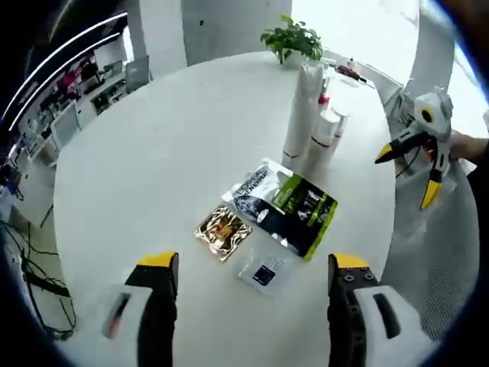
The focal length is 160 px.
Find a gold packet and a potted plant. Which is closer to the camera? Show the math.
Gold packet: pixel (223, 231), depth: about 21.9 cm
Potted plant: pixel (293, 49), depth: about 64.9 cm
Depths: 21.9 < 64.9
Closer to the camera: gold packet
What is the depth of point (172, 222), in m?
0.225
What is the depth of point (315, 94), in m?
0.177
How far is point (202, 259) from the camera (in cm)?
19.5
